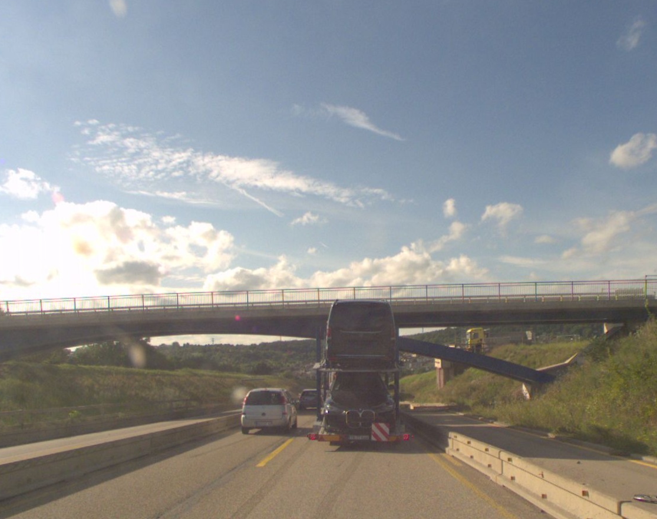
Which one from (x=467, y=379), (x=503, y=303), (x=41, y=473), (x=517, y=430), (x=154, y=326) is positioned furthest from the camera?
(x=467, y=379)

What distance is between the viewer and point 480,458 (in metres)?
9.75

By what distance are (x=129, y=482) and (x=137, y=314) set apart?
3280 cm

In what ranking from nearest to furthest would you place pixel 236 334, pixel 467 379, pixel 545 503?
1. pixel 545 503
2. pixel 236 334
3. pixel 467 379

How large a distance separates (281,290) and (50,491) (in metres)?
31.8

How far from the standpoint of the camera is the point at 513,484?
7.67m

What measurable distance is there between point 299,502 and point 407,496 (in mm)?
1502

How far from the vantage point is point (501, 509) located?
6524 millimetres

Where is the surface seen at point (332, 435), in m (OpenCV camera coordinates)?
(0.08, 4.17, 13.31)

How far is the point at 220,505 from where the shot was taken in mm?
7098

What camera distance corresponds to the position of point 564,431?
48.6ft

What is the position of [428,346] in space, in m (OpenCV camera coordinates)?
(7.27, 6.23, 41.41)

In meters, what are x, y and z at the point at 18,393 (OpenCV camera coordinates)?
(-40.87, 17.31, 73.59)

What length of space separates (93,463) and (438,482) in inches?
255

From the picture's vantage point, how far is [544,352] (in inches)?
2225

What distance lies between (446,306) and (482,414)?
13.2 meters

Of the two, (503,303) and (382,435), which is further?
(503,303)

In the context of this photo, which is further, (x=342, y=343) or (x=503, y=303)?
(x=503, y=303)

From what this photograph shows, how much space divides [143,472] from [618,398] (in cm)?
1541

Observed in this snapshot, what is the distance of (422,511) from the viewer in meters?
6.43

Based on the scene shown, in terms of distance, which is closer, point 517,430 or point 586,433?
point 586,433

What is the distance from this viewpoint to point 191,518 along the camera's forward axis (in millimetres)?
6320

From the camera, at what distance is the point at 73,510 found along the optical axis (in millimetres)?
6762
